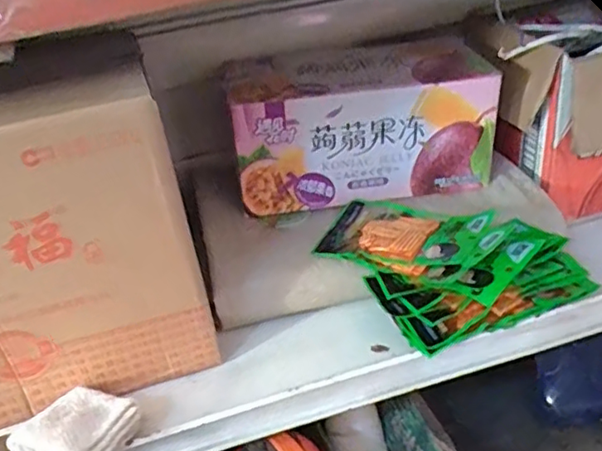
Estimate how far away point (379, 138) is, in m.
0.65
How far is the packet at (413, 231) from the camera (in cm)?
63.0
